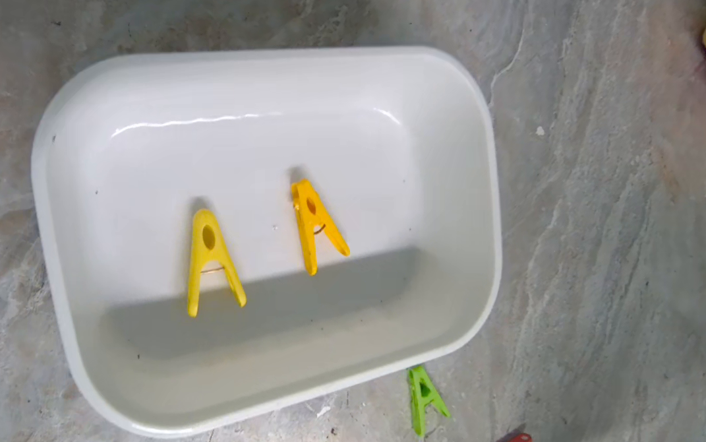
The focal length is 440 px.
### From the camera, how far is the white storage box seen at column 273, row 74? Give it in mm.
The range from the camera to the white storage box seen at column 273, row 74 is 234 millimeters.

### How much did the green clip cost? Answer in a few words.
Can't tell from the photo.

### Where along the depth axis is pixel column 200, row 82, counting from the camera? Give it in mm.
Pixel column 200, row 82 sits 219 millimeters from the camera.

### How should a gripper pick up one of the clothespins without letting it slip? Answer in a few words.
Grip it gently across its sides.

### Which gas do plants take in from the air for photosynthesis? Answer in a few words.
Carbon dioxide.

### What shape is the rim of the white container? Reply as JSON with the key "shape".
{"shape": "rounded rectangle"}

